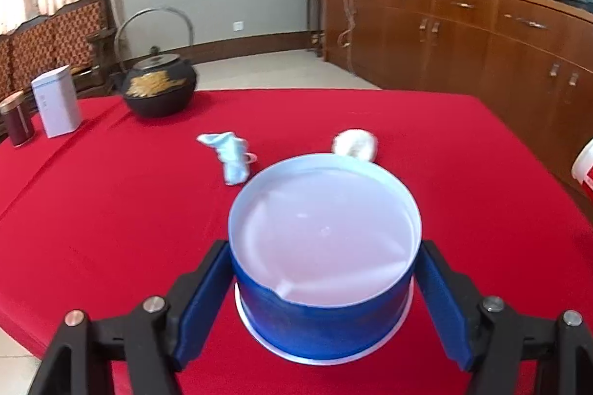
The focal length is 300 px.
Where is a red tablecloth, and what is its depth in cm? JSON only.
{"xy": [86, 205], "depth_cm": 27.1}
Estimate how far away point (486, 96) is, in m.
1.176
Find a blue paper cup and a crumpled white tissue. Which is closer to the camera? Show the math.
Blue paper cup: pixel (325, 302), depth: about 8.0 cm
Crumpled white tissue: pixel (355, 142), depth: about 32.8 cm
Comparison: 8.0 < 32.8
Closer: blue paper cup
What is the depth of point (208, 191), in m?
0.304
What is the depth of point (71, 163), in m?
0.342
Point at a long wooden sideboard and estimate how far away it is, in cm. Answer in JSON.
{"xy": [501, 49], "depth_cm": 102.7}
